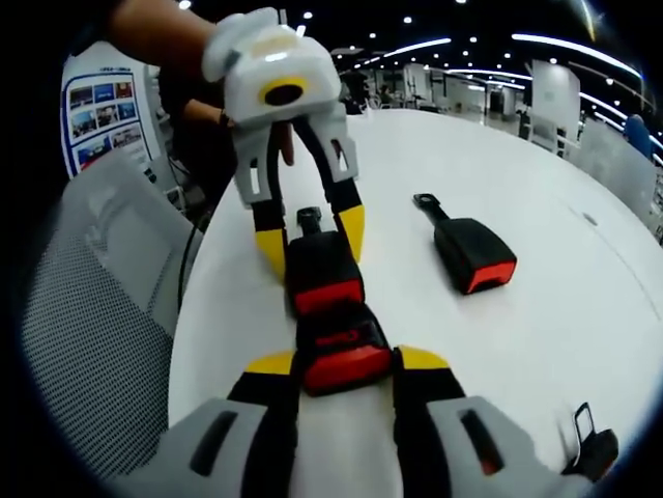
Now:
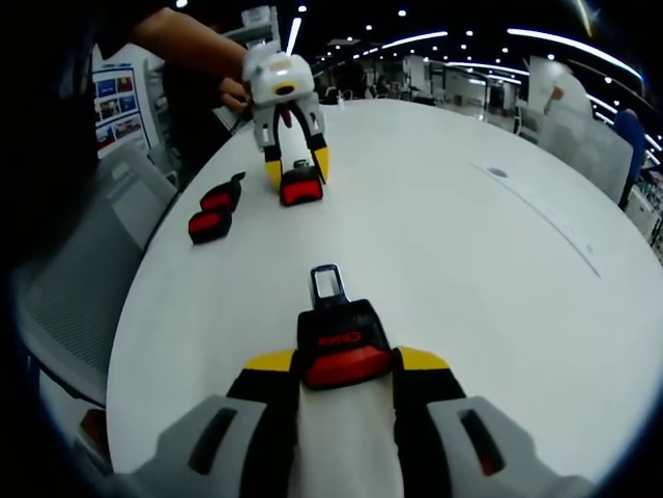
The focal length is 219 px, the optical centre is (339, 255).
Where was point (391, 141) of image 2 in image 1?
[481, 170]
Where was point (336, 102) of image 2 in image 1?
[360, 111]
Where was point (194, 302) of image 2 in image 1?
out of view
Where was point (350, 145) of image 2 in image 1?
[445, 174]
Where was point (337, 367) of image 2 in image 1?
moved
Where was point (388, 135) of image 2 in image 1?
[468, 160]
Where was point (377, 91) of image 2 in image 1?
[381, 101]
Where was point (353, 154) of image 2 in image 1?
[463, 189]
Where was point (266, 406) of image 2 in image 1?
on the gripper
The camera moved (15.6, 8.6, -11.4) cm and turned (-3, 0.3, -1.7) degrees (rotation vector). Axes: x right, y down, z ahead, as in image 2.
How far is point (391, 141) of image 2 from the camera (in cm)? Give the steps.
Match in image 1: (481, 170)
Lens distortion: too large to triangulate
Estimated depth ≈ 43.6 cm
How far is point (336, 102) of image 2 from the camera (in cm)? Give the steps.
Match in image 1: (360, 111)
Lens distortion: too large to triangulate
Estimated depth ≈ 121.4 cm
